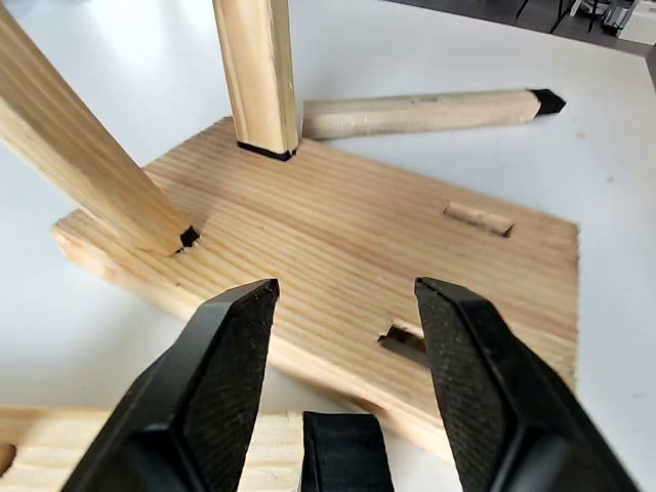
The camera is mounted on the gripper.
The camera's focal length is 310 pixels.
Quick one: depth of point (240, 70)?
Around 17.0 cm.

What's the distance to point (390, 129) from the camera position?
It's about 25.2 cm away.

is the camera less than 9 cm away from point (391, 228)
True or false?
False

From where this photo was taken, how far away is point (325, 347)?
I'd estimate 12.3 cm.

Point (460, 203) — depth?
Its depth is about 18.1 cm.

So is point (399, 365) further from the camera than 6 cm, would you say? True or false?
True

